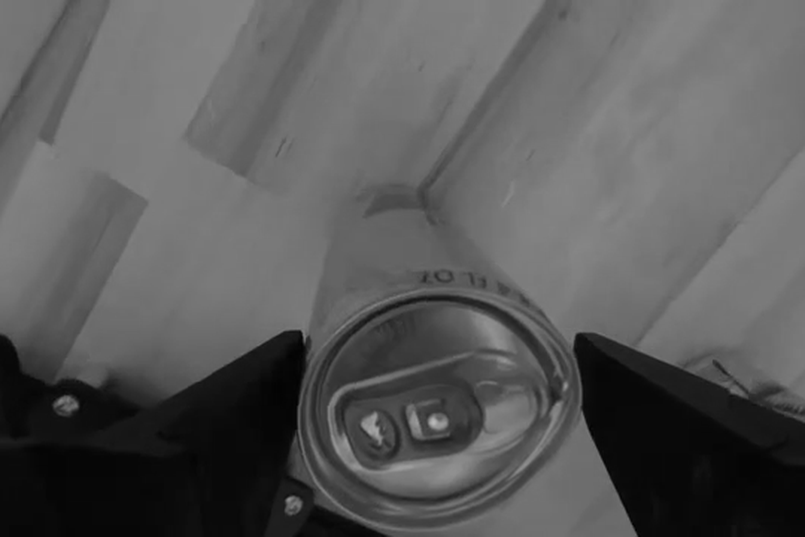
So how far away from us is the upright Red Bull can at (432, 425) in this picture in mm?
82 mm.

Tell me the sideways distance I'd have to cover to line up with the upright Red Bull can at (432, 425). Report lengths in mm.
5 mm left.

